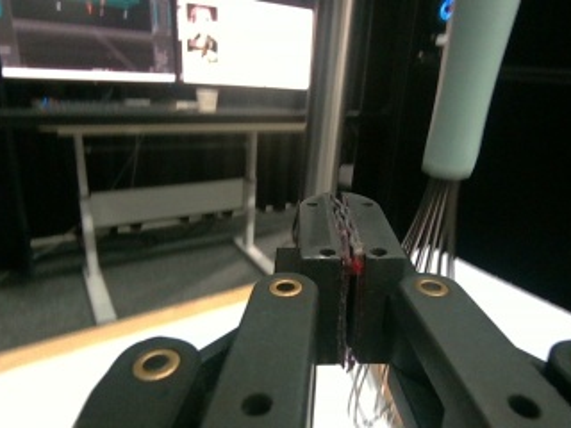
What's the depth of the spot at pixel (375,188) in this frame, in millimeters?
1571
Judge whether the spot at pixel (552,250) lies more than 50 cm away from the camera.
Yep.
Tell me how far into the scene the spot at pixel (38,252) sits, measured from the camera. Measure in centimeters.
179.6
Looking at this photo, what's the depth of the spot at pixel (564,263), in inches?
44.0
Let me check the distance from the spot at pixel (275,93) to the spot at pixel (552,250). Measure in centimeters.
125.4
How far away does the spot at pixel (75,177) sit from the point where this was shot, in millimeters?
1514
